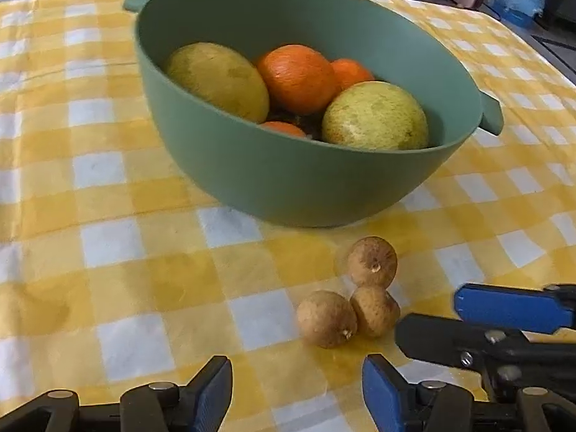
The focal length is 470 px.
For someone looking through this camera's viewfinder, is the yellow-and-white checked cloth at 2,237 on their right or left? Format: JSON
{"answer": "left"}

To make the brown fruit at 327,318 bump the larger yellow-green round fruit at 217,74 by a sideways shove, should the shove go rightward or leftward, as the camera sees it? Format: JSON
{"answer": "leftward"}

